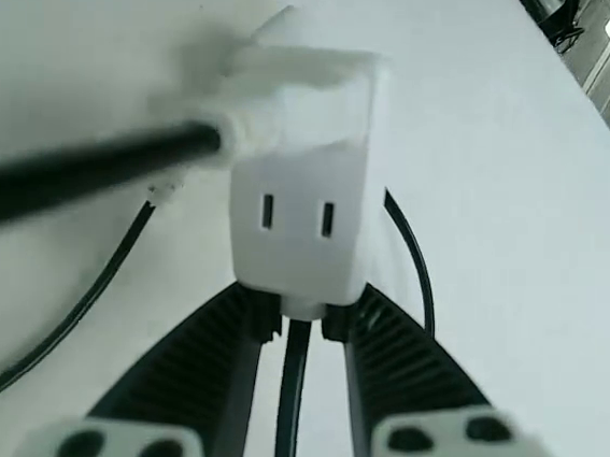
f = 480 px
Distance between pixel (29, 22) and pixel (13, 106) please
Answer in inches. Return JSON.
Answer:
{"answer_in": 1.0}
What is the depth value of pixel (209, 232), in inches? Return JSON.
Answer:
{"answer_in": 6.3}
Tell which is farther away: pixel (13, 106) or pixel (441, 252). Return JSON.
Answer:
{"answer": "pixel (441, 252)"}
What distance separates pixel (4, 441) from the camera, in inches? Return JSON.
Answer:
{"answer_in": 5.3}
